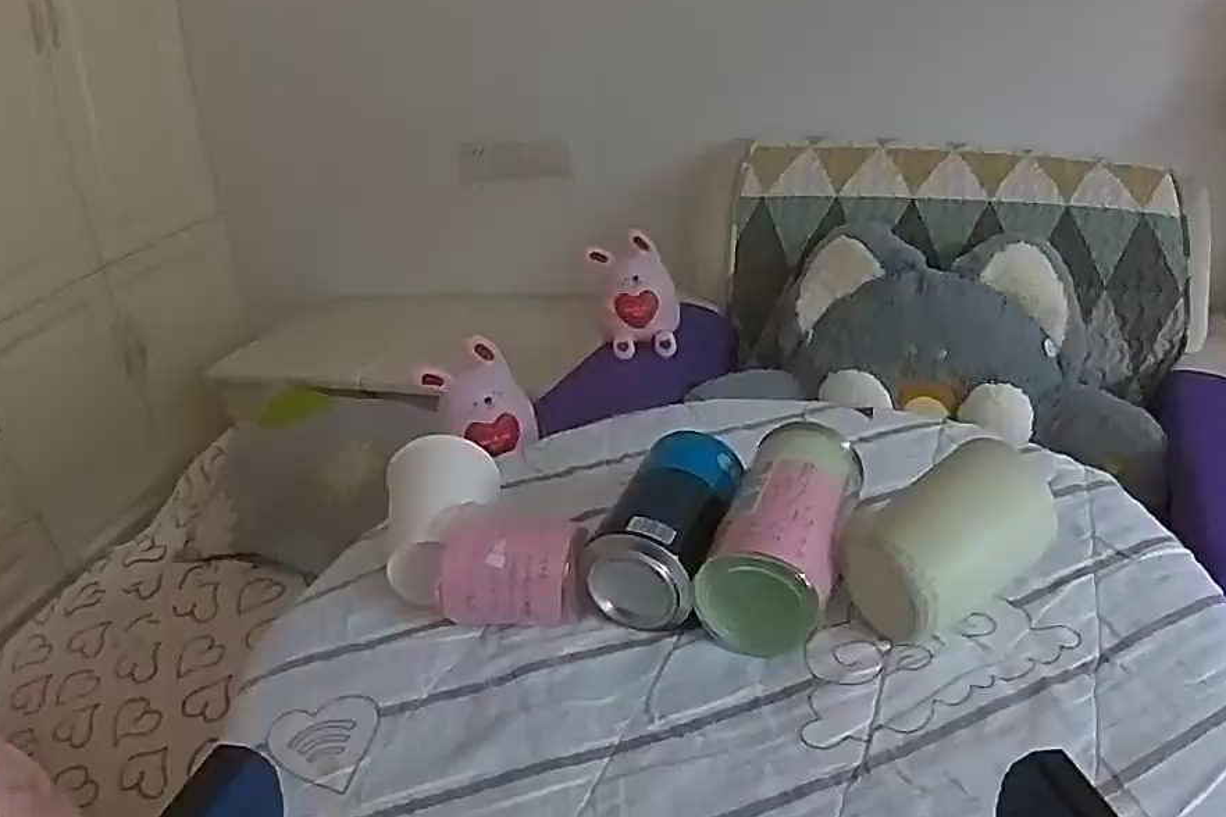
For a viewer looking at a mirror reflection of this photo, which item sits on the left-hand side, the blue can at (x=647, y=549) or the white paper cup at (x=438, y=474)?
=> the blue can
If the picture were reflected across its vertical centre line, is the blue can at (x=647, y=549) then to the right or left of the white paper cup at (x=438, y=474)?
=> left
